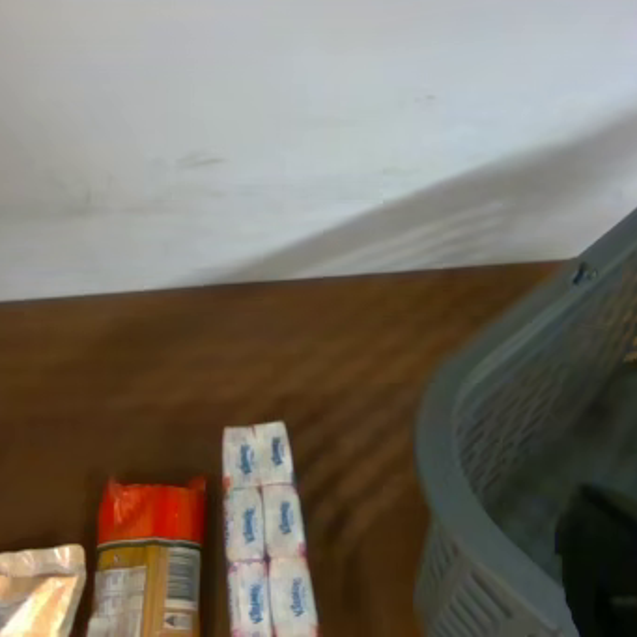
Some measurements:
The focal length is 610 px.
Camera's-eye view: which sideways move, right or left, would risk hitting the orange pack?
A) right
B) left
B) left
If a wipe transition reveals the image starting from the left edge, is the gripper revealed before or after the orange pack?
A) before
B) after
B) after
